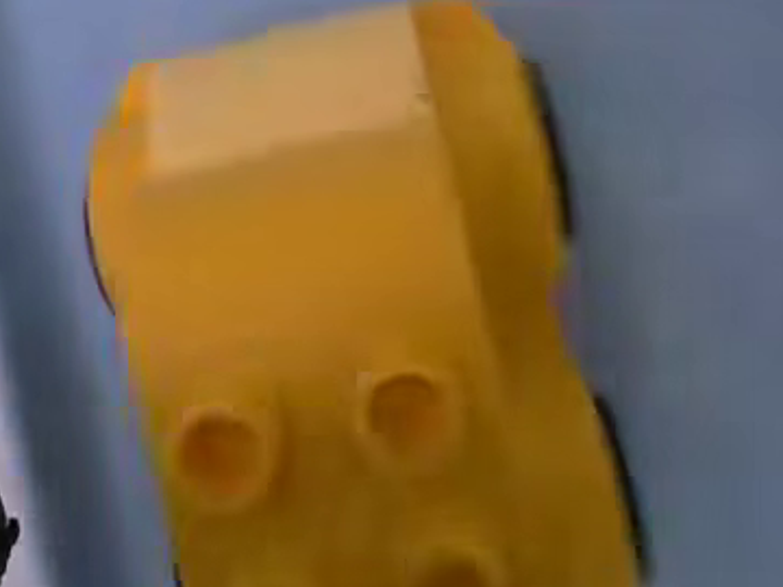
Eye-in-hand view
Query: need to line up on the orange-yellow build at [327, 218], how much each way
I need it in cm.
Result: left by 0.9, up by 3.0
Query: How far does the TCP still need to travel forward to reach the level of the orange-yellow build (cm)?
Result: 0.6
